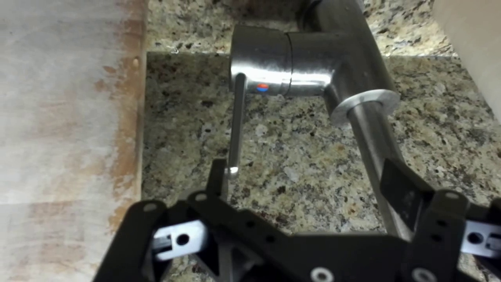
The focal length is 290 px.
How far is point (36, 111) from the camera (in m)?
0.141
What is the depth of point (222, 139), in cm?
23.6
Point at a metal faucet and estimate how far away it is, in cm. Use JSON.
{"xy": [321, 61], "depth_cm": 19.9}
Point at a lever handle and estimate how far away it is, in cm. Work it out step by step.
Pixel: (240, 79)
Opposite edges: (233, 178), (241, 73)
Span in the image = √((241 − 233)² + (178 − 73)²) = 105 px
Physical span ≈ 7.1 cm
Distance from the camera = focal length × physical span / span in the image = 290 × 7.1 / 105 = 19.6 cm
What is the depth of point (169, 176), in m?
0.217
